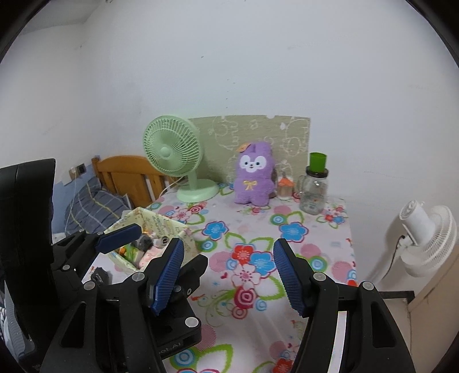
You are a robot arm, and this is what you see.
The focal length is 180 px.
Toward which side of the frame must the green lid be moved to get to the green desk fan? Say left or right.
left
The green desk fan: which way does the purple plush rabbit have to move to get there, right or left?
left
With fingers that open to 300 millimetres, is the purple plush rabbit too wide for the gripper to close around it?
No.
